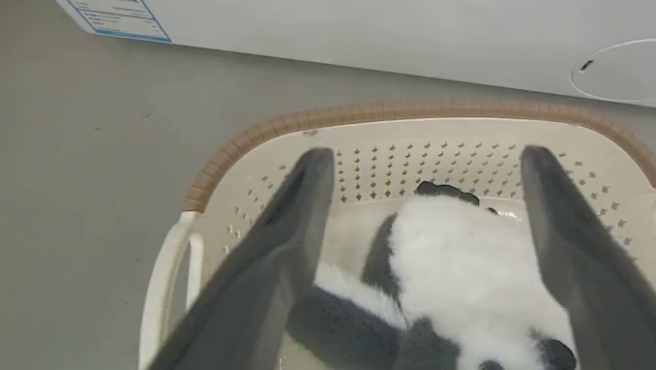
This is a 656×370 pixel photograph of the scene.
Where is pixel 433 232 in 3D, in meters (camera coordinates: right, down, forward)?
(0.068, 0.032, 0.311)

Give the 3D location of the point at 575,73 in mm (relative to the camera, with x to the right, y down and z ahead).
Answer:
(217, -98, 384)

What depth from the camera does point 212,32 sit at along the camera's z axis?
437 millimetres

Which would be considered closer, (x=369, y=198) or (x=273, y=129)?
(x=273, y=129)

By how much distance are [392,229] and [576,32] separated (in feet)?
0.679

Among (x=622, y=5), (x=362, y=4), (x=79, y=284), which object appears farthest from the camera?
(x=79, y=284)

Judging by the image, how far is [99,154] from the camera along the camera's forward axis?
477mm

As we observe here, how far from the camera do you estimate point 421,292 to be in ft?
0.929

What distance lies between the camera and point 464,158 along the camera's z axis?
0.341 metres

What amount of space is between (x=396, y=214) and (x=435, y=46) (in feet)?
0.493

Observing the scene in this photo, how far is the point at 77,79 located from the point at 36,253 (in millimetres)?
162

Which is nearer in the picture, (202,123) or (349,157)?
(349,157)

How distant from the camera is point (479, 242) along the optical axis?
0.972 ft

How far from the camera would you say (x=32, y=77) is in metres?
0.506

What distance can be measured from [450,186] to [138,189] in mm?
274

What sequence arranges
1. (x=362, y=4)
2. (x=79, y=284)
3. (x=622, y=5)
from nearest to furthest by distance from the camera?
(x=622, y=5), (x=362, y=4), (x=79, y=284)

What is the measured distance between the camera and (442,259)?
292mm

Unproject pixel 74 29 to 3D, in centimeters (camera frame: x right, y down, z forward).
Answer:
(-24.8, -15.6, 51.8)

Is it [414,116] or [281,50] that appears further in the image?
[281,50]

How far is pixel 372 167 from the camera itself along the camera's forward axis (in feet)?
1.157

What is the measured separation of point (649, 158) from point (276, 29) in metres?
0.308

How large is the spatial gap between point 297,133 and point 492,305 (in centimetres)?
15.5

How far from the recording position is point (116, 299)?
1.427ft
